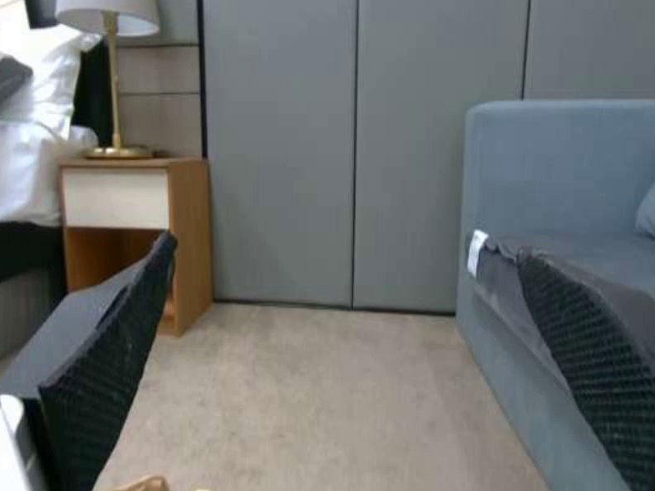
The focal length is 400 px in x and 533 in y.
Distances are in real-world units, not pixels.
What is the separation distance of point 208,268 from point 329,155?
1.802 ft

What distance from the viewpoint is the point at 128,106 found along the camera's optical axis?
4.823 ft

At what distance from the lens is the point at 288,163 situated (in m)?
1.468

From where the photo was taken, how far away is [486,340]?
1.044 meters

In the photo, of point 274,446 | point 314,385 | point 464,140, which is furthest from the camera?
point 464,140

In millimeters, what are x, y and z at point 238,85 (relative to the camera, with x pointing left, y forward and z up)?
(317, 1439, 424)

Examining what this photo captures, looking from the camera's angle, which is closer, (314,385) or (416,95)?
(314,385)

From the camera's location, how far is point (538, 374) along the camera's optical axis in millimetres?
725

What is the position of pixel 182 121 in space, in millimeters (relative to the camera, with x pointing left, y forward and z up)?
(527, 1464, 338)

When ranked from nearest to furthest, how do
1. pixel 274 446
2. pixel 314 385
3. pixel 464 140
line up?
pixel 274 446
pixel 314 385
pixel 464 140

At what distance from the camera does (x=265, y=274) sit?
1.547 metres

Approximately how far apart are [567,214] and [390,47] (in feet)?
2.222

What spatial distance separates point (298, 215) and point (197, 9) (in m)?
0.640

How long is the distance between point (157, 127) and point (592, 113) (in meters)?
1.406

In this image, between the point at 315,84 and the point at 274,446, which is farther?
the point at 315,84

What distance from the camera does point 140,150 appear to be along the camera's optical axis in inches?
52.41

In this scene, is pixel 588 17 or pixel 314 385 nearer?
pixel 314 385

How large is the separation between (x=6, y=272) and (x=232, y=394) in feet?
2.350

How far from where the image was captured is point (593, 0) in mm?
1306

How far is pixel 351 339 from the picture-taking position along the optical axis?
1.310 metres

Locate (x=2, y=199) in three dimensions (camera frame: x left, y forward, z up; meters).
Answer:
(0.862, 1.039, 0.091)

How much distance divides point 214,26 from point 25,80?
60.1 centimetres

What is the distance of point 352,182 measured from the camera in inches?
57.45
